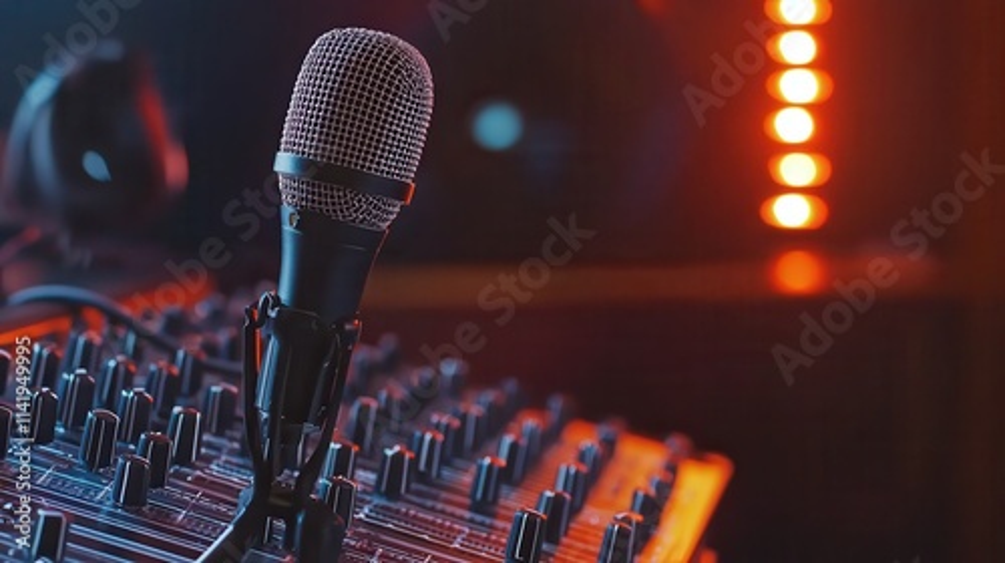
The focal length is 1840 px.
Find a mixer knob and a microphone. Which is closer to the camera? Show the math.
Mixer knob: at (99, 439), depth: about 63.4 cm
Microphone: at (340, 202), depth: about 55.6 cm
Compare the depths: 55.6 < 63.4
Closer: microphone
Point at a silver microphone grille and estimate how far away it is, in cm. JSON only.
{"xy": [356, 121], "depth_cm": 55.2}
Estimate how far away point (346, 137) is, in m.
0.552
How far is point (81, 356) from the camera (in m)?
0.739
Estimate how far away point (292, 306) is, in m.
0.560
